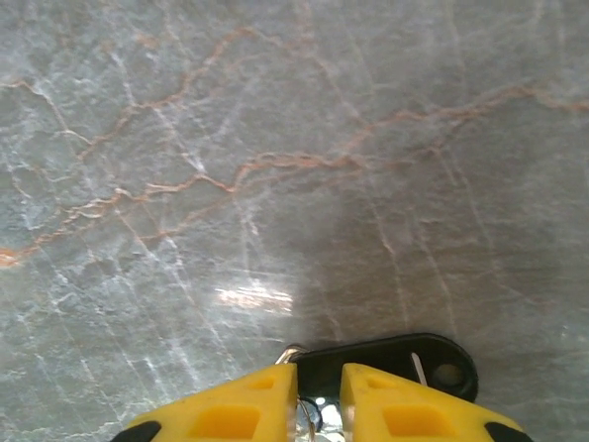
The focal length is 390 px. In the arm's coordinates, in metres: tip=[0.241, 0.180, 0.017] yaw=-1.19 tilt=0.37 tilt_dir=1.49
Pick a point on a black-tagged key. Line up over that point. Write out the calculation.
Black-tagged key: at (396, 362)
Where the gripper would land: (324, 375)
Offset right in the image: about 0.017 m
Offset up in the image: about 0.007 m
Image right, in the arm's axes = (cos(yaw), sin(yaw)) = (cos(-1.19), sin(-1.19)) = (0.372, -0.928)
Image up, in the arm's axes = (-sin(yaw), cos(yaw)) = (0.928, 0.372)
Move = offset right * image right + offset up * image up = 0.017 * (0.372, -0.928) + 0.007 * (0.928, 0.372) = (0.013, -0.013) m
Goal = tip + move = (0.241, 0.180) + (0.013, -0.013) = (0.254, 0.167) m
Distance to move = sqrt(0.013^2 + (-0.013)^2) = 0.018 m
Lined up to begin with (within 0.02 m)? 0.018 < 0.02, so yes
